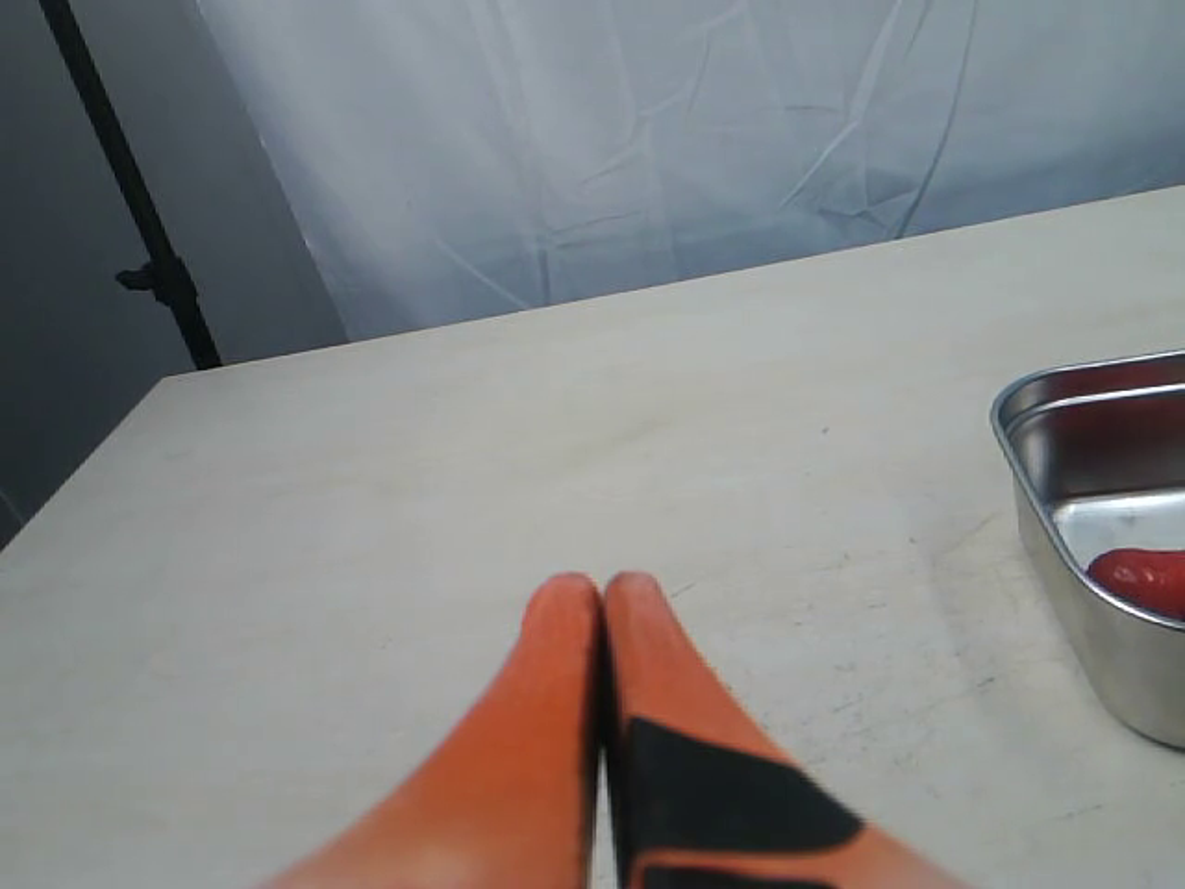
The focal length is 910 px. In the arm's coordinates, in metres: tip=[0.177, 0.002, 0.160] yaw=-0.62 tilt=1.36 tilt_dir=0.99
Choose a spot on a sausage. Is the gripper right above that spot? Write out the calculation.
Sausage: at (1145, 578)
Spot straight below the gripper: below the picture
Offset right in the picture ≈ 0.169 m
Offset up in the picture ≈ 0.160 m
Picture right, in the arm's axes = (cos(yaw), sin(yaw)) = (cos(-0.62), sin(-0.62)) = (0.814, -0.581)
Picture up, in the arm's axes = (-sin(yaw), cos(yaw)) = (0.581, 0.814)
Move = offset right · picture right + offset up · picture up = 0.169 · (0.814, -0.581) + 0.160 · (0.581, 0.814) = (0.231, 0.032) m
Goal = tip + move = (0.177, 0.002) + (0.231, 0.032) = (0.408, 0.034) m
Length of the move = √(0.231² + 0.032²) = 0.233 m
Lined up (within 0.02 m)? 0.233 ≥ 0.02, so no
